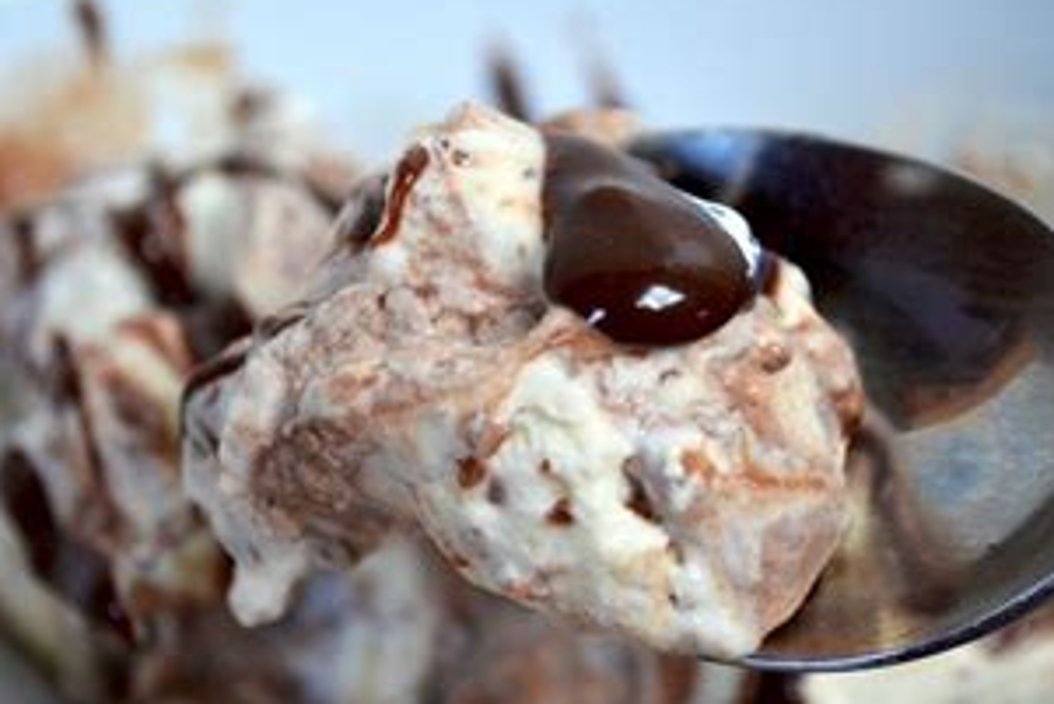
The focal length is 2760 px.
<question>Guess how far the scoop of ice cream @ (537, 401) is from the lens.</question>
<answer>Maybe 0.188 m.</answer>
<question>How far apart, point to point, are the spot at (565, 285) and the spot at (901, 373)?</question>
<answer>I get 0.037 m.</answer>
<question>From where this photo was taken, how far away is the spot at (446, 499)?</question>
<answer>I'd say 0.191 m.</answer>
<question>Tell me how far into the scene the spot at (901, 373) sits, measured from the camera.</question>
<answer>It's 0.216 m away.</answer>
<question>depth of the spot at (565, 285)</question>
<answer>Looks like 0.191 m.</answer>
